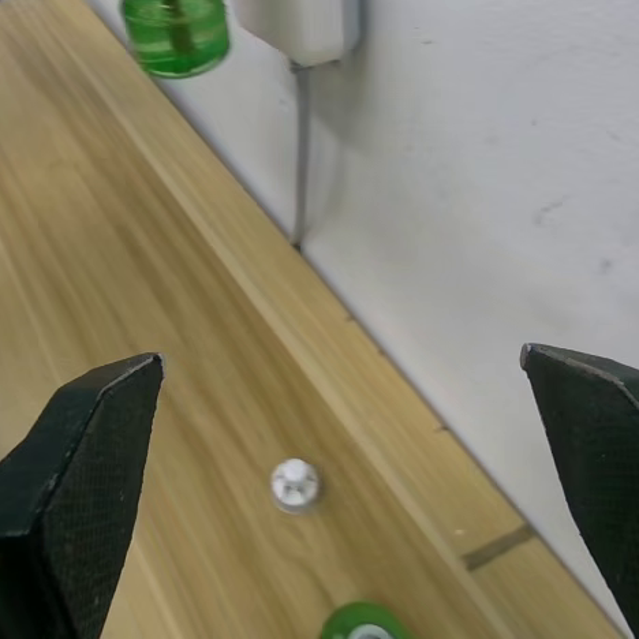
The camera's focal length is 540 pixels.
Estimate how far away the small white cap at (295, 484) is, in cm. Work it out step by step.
Actual span ≈ 2.8 cm
Opposite edges: (287, 460), (304, 510)
Apparent span = sqrt((304 - 287)^2 + (510 - 460)^2) = 53 px
Distance from the camera = focal length * actual span / apparent span = 540 * 2.8 / 53 = 28.5 cm
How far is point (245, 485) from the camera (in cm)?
29.3
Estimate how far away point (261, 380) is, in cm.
33.0
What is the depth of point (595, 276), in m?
0.180
